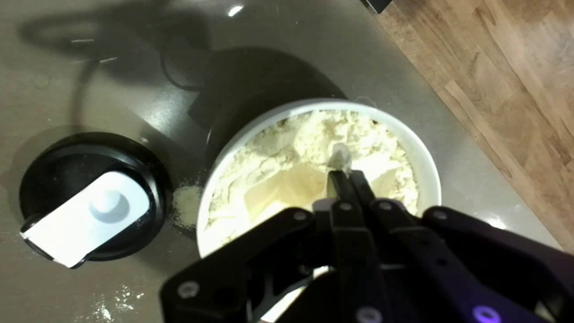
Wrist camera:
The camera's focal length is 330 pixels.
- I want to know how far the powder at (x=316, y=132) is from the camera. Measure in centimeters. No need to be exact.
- around 19 cm
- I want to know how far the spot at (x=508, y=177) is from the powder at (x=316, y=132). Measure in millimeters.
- around 1549 mm
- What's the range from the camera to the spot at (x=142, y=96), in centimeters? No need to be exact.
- around 23 cm
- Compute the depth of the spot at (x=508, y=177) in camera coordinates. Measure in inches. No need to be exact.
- around 56 in
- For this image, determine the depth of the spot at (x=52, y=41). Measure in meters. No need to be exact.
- around 0.21 m
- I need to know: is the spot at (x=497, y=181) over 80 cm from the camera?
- no
